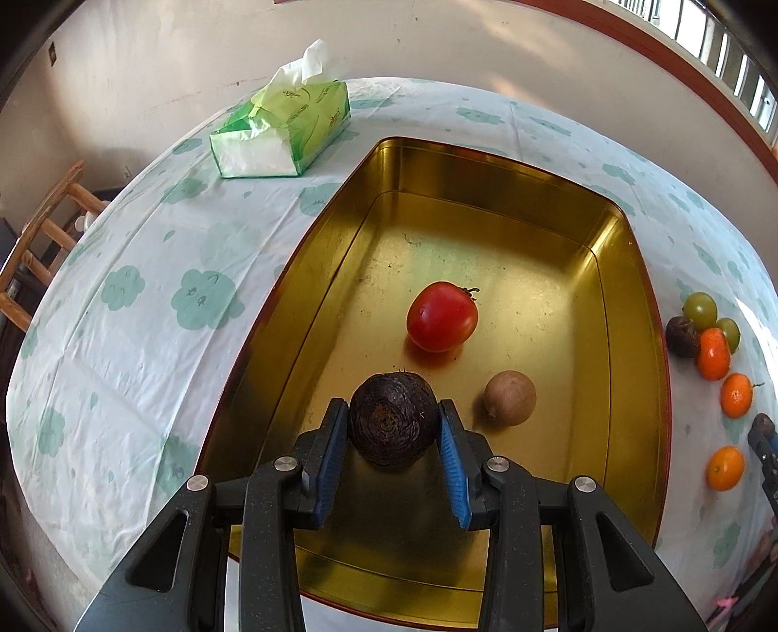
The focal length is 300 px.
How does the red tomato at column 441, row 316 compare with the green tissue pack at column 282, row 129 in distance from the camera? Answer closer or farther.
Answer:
closer
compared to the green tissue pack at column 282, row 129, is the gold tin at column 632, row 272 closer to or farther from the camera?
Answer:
closer
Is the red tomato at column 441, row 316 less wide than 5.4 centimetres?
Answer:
yes
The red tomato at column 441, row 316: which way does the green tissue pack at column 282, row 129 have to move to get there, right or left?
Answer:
right
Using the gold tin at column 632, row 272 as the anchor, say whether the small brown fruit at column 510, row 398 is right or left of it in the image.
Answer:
left
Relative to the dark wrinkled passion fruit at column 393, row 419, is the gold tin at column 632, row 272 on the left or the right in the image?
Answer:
right
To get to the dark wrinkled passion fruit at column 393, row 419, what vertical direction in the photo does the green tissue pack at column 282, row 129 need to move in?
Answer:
down
